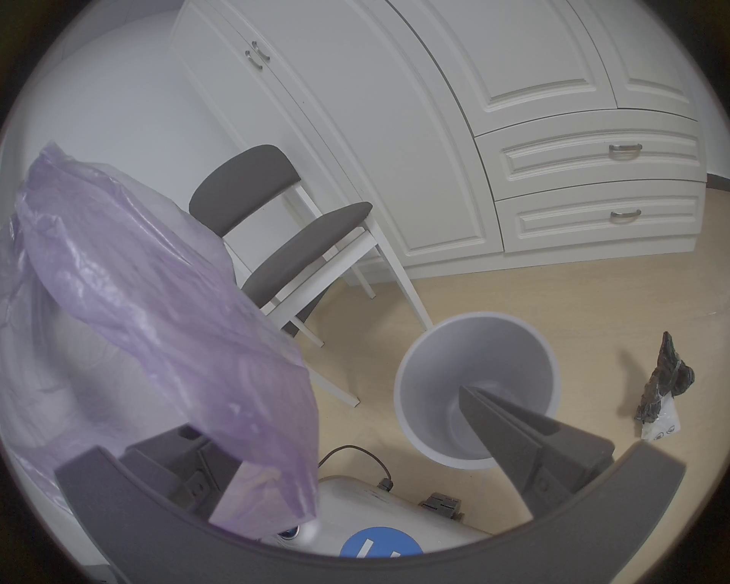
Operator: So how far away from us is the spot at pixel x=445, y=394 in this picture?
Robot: 0.394m.
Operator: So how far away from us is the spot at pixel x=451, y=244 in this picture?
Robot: 0.637m.
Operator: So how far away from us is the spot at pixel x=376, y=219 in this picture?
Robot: 0.697m.
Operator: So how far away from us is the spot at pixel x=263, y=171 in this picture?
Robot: 0.564m.
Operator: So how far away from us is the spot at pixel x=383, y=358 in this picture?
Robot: 0.641m.
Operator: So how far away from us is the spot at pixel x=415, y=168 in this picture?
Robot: 0.497m.
